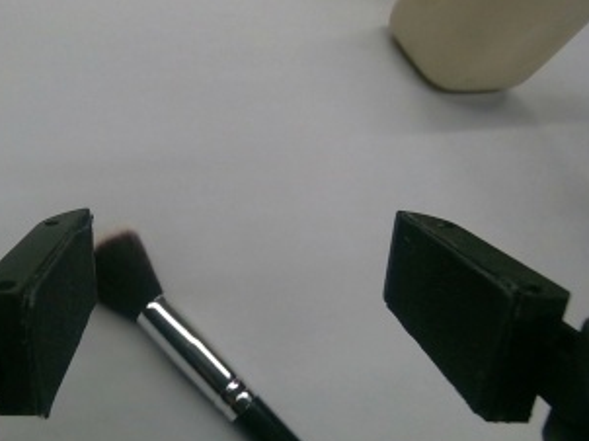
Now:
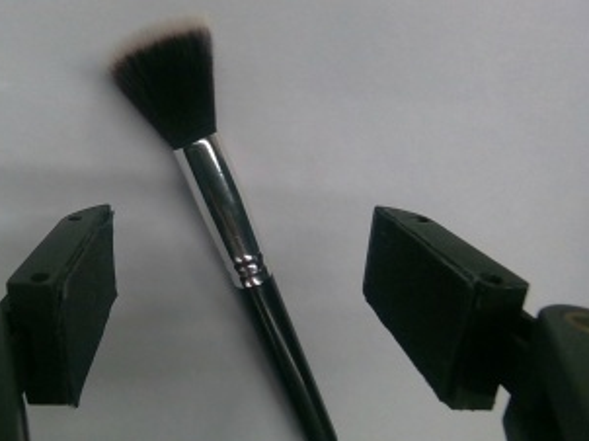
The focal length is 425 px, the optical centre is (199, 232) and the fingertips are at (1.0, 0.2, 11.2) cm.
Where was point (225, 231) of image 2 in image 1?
[205, 375]
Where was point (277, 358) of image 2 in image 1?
out of view
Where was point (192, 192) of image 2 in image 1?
[165, 351]
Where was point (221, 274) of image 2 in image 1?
[213, 414]
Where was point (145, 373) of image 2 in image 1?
out of view
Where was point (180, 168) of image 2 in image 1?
[147, 333]
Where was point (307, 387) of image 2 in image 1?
out of view
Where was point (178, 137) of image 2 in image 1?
[135, 306]
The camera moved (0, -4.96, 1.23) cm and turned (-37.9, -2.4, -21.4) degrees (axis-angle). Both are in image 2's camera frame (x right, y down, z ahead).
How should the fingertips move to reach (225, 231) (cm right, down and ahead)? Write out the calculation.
In image 1: (205, 375)
Lens distortion: small
Without the rotation = (205, 375) rotated by (37.9, 2.4, 21.4) degrees = (224, 86)
Shift in y = 86 - 231 = -145 px
Pixels from centre = 86 - 232 = -146 px
Depth = (focal length · move down - pixels from centre · move ahead) / shift = (425 · (-4.96) - (-146) · 1.23) / (-145) = (-2108 - (-179.58)) / (-145) = -1928.42 / (-145) = 13.3 cm
Right of the camera = (x - centre x) · depth / focal length = (225 - 199) · 13.3 / 425 = 0.8 cm
Down from the camera = (y - centre y) · depth / focal length = (231 - 232) · 13.3 / 425 = 0.0 cm
Offset = (right, down, depth) - fingertips = (0.8, 0.0, 13.3) - (1.0, 0.2, 11.2) = (-0.2, -0.2, 2.1) cm
Between the fingers? no
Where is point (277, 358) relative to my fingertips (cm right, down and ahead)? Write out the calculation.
In image 1: out of view, so can't triangulate
Depth by eye ≈ 13.8 cm
Right of the camera = (x - centre x) · depth / focal length = (277 - 199) · 13.8 / 425 = 2.5 cm
Down from the camera = (y - centre y) · depth / focal length = (358 - 232) · 13.8 / 425 = 4.1 cm
Offset = (right, down, depth) - fingertips = (2.5, 4.1, 13.8) - (1.0, 0.2, 11.2) = (1.5, 3.9, 2.6) cm
Between the fingers? no
